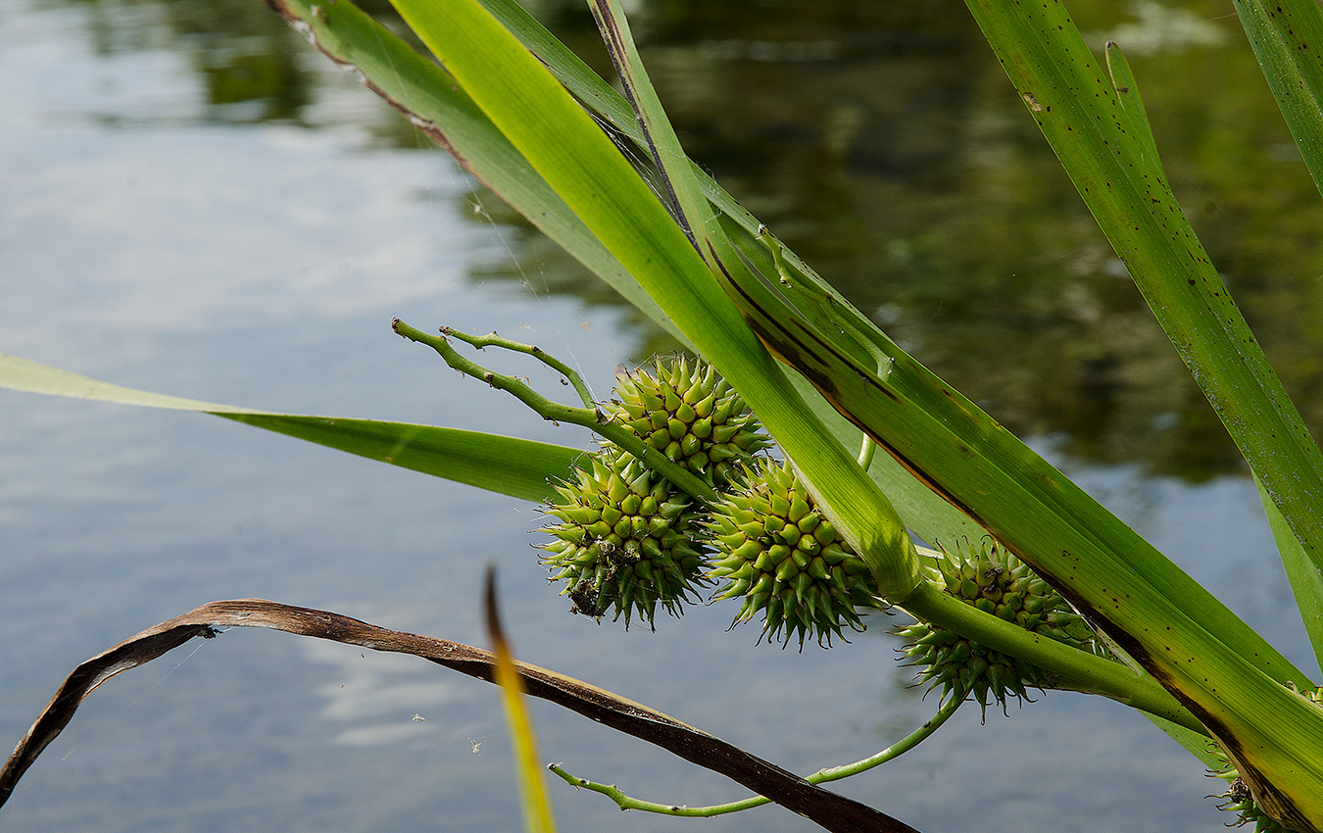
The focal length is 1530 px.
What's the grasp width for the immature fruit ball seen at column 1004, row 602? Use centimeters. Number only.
1.9
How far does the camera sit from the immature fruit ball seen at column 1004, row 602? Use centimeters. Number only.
17.8
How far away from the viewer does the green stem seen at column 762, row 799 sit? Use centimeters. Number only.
18.5
